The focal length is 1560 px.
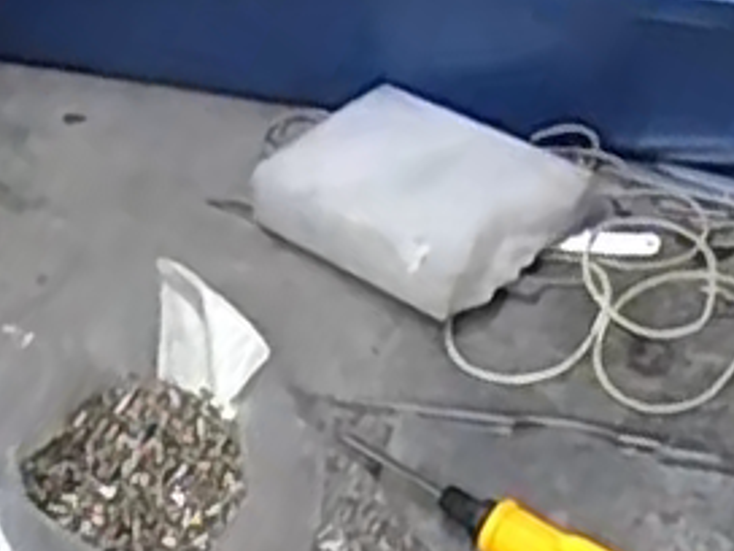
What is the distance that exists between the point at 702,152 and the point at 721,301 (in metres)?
0.057

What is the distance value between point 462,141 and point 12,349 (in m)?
0.144

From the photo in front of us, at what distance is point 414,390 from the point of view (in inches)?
16.84

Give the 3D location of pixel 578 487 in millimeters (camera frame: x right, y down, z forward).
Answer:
(54, 54, 400)

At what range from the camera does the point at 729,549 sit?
38.3cm

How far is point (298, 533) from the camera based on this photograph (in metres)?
0.377

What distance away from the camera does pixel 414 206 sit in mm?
433

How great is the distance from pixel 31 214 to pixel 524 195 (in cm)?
15.8

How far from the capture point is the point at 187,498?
403 millimetres

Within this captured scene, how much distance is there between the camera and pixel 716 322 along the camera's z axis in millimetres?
434

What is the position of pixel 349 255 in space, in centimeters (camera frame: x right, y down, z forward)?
(-0.5, -0.6, 44.3)

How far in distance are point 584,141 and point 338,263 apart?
0.087 meters

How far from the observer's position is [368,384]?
1.416 feet

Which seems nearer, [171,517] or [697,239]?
[171,517]

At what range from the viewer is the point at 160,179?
495mm

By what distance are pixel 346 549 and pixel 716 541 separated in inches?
3.63

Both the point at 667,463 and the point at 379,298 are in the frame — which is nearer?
the point at 667,463

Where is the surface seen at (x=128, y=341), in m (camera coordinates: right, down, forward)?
(-0.067, 0.019, 0.441)

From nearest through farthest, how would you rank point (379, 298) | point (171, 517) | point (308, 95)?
point (171, 517) < point (379, 298) < point (308, 95)

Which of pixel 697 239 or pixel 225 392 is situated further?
pixel 697 239

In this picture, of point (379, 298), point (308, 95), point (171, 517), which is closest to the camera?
point (171, 517)

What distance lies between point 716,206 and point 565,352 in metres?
0.070

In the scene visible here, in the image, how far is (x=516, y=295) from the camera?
0.448 m
